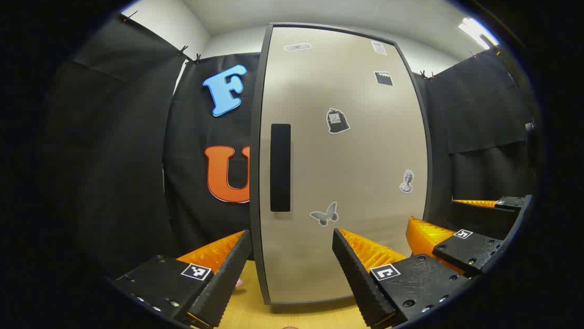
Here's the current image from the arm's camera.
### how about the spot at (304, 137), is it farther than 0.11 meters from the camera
yep

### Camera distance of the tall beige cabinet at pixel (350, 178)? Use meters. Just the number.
0.261

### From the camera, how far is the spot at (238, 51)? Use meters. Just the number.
0.876

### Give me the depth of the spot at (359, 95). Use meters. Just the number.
0.267

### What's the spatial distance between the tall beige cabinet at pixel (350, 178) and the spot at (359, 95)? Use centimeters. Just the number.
17.2

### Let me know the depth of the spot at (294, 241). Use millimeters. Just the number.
254

